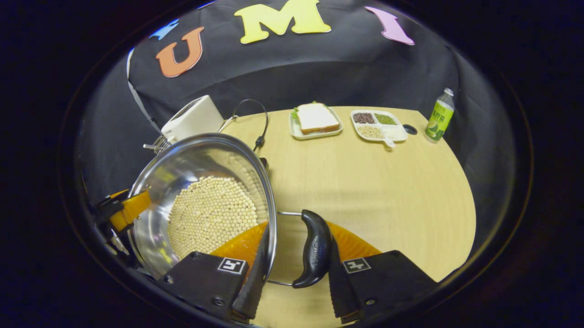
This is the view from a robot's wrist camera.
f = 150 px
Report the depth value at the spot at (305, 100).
Close to 57.8 cm.
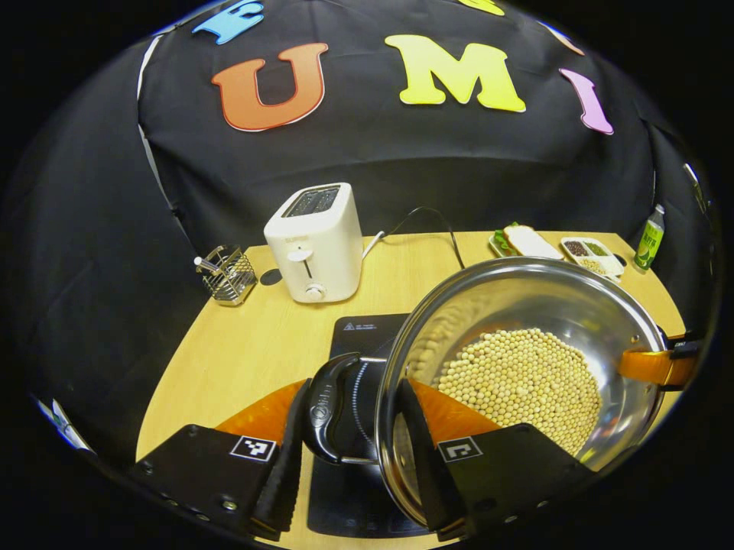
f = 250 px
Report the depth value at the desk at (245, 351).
Close to 33.4 cm.
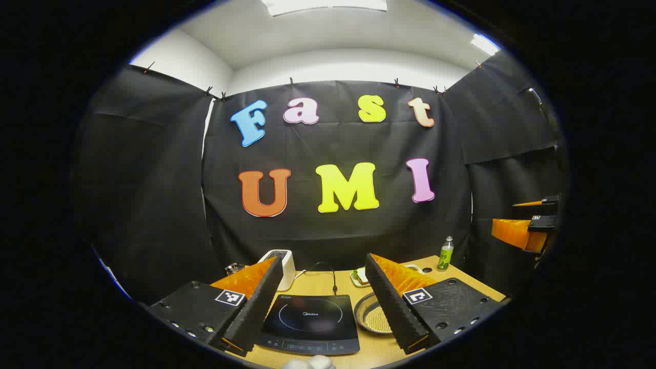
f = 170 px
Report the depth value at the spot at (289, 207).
Close to 89.4 cm.
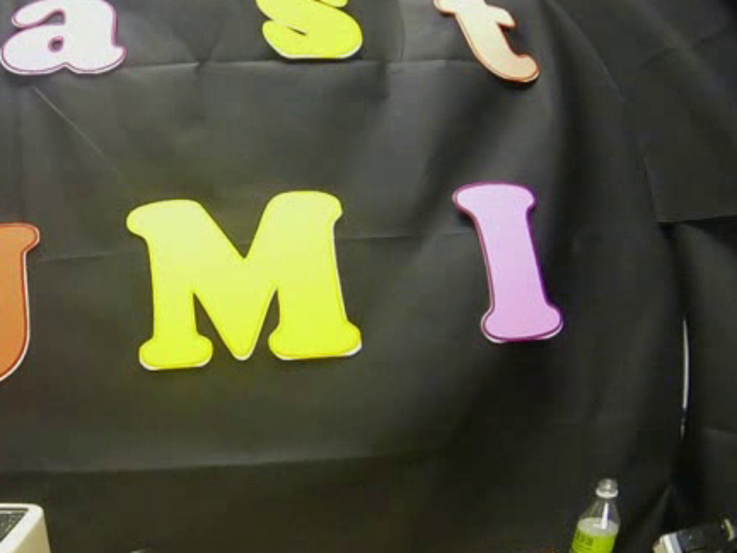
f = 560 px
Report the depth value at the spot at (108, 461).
Close to 71.8 cm.
